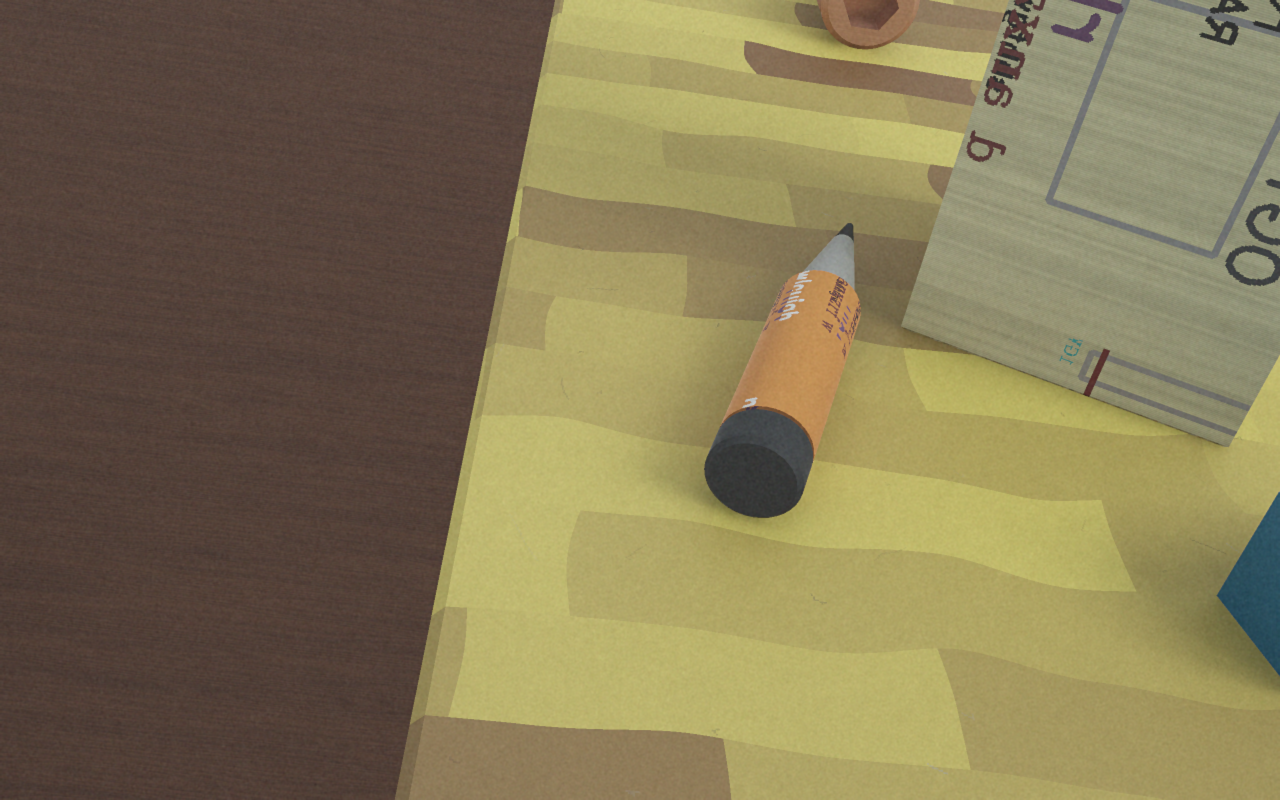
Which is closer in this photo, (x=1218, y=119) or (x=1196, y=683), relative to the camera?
(x=1196, y=683)

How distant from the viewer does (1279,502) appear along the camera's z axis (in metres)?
0.21

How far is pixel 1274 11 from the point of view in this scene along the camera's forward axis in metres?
0.22

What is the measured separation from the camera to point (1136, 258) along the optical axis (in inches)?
9.97

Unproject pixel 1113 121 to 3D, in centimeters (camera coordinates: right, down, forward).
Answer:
(8.9, -5.2, 24.2)

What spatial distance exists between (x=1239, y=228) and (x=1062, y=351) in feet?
0.14

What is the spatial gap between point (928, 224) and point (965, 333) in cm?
5.7

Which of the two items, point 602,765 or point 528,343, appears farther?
point 528,343

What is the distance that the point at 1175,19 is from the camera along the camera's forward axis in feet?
0.75

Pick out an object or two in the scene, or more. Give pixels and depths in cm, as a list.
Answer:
- marker [787, 388]: 22.9 cm

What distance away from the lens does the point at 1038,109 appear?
0.809 ft

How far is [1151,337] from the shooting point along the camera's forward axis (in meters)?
0.26

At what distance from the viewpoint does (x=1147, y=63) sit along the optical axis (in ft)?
0.77

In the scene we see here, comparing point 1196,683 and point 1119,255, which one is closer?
point 1196,683

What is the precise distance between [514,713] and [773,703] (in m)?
0.04

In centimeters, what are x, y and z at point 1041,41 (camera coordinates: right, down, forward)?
(7.5, -6.7, 24.0)

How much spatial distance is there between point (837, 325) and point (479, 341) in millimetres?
1552

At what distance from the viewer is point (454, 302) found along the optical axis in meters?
1.85
